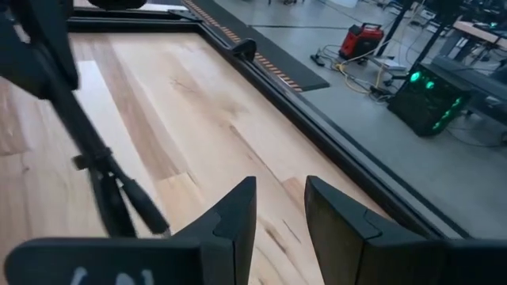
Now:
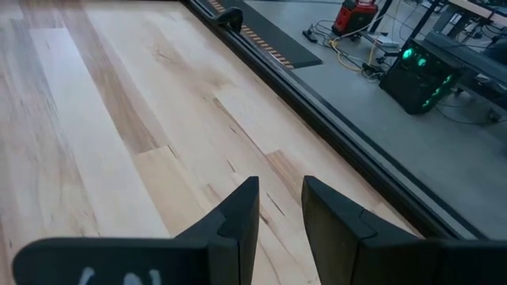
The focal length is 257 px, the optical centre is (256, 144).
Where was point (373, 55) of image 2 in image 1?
[380, 78]
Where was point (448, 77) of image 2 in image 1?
[457, 99]
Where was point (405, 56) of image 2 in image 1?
[412, 79]
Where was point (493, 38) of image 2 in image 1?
[501, 61]
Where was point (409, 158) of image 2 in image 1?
[421, 181]
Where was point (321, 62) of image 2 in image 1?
[329, 85]
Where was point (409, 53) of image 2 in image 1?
[417, 76]
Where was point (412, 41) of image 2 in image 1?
[419, 65]
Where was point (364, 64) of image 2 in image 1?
[371, 87]
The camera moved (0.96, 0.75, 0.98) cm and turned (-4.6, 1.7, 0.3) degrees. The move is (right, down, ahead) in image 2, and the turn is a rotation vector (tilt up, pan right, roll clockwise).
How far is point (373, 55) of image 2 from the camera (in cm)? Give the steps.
Same point in image 1: (380, 78)
Lens distortion: small
With the camera's turn undone = (380, 78) rotated by (4.6, -1.7, -0.3) degrees = (373, 56)
Shift in y = 56 - 55 = 1 px, too small to triangulate
Depth ≈ 295.4 cm
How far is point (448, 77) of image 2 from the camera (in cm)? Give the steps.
Same point in image 1: (457, 99)
Lens distortion: small
With the camera's turn undone = (457, 99) rotated by (4.6, -1.7, -0.3) degrees = (448, 78)
Shift in y = 78 - 77 = 1 px, too small to triangulate
Depth ≈ 202.6 cm
